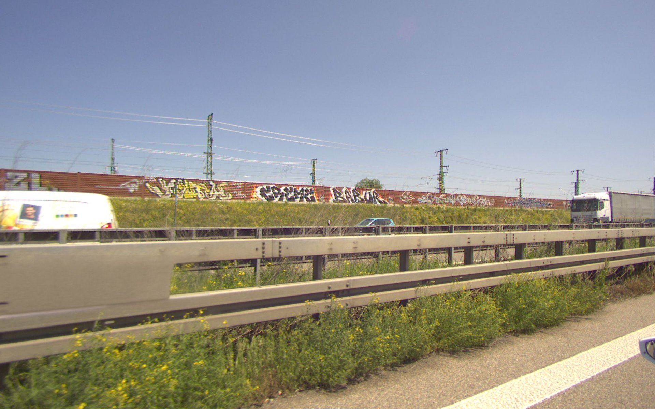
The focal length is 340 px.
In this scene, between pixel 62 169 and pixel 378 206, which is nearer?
pixel 62 169

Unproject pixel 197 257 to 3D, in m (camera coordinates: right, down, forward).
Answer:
(-1.20, 0.44, 3.02)

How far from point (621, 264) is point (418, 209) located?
129 ft

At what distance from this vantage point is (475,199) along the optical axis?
190 ft

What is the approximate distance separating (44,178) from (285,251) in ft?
115

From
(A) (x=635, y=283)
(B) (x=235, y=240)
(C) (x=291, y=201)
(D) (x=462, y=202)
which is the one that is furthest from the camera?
(D) (x=462, y=202)

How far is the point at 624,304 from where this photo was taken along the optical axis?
5.31 meters

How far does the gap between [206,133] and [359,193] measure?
21.7m

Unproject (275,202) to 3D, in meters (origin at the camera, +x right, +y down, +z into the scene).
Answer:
(-5.99, -0.41, 37.24)

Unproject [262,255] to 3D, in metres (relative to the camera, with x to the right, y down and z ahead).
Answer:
(-0.68, 0.47, 3.38)

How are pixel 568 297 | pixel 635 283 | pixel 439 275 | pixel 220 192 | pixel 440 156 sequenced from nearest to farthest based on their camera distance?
pixel 439 275 → pixel 568 297 → pixel 635 283 → pixel 220 192 → pixel 440 156

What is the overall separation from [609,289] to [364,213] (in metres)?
35.5

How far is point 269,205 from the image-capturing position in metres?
36.1

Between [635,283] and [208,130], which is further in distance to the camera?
[208,130]

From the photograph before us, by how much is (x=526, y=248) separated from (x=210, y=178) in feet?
108

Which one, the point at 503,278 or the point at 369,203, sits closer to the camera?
the point at 503,278

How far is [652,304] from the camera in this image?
5.41 m

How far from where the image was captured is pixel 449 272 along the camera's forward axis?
4411 mm

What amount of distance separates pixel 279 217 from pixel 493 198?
43025 millimetres

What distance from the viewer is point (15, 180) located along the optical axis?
1097 inches

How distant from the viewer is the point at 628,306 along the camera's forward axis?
5195 mm

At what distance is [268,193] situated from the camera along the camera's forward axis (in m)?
39.0

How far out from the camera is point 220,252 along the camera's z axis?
3093mm
